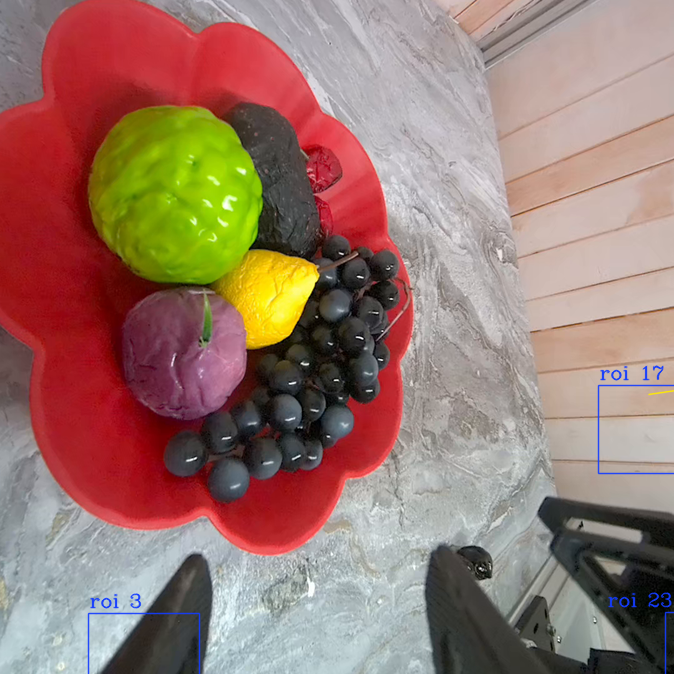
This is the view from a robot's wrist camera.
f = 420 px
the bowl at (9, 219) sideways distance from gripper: 4 inches to the left
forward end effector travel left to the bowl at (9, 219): 4 inches
